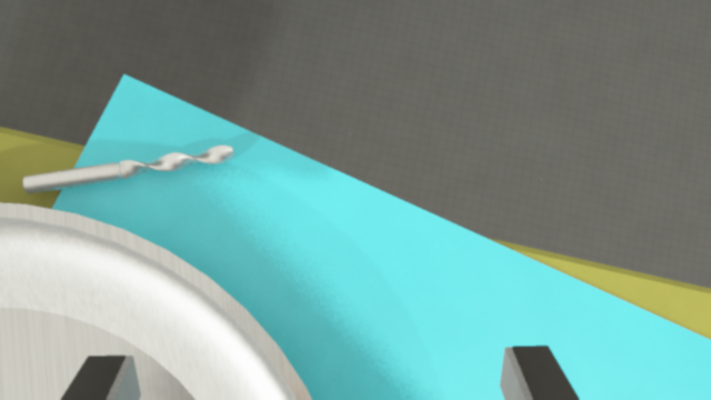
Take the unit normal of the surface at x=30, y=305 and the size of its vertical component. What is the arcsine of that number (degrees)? 77°
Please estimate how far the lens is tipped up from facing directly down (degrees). 10°
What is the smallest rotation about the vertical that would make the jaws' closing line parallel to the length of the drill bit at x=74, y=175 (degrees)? 10°
